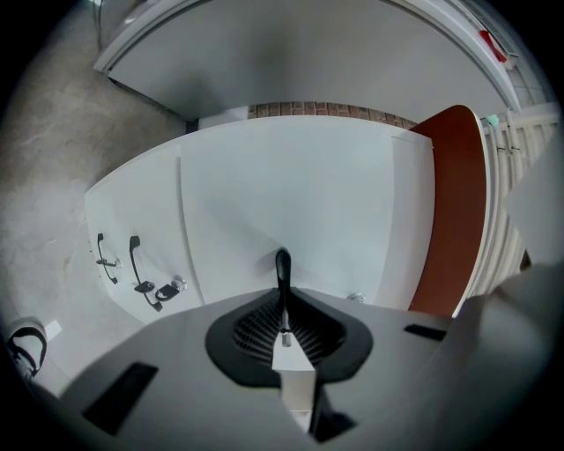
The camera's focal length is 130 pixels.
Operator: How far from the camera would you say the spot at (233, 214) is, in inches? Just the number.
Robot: 4.6
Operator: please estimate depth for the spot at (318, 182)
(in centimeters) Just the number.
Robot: 10.6
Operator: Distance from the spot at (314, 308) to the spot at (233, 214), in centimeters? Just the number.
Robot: 9.9
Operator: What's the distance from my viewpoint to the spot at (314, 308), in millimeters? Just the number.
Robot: 75
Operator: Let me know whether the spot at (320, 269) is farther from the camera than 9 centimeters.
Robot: yes
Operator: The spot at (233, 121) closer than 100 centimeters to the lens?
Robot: yes
